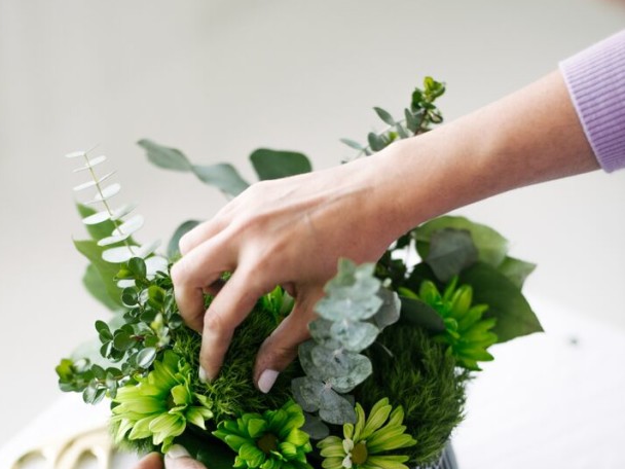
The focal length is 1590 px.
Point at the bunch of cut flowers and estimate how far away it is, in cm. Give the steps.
Location: (334, 376)
Opposite edges: (90, 292), (461, 405)
Size in pixels = √((461 − 90)² + (405 − 292)²) = 388 px
Actual size ≈ 22.4 cm
Depth = focal length × actual size / size in pixels = 1590 × 22.4 / 388 = 91.8 cm
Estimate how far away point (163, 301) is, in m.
0.922
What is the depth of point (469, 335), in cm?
97.7
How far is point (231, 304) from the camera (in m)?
0.892
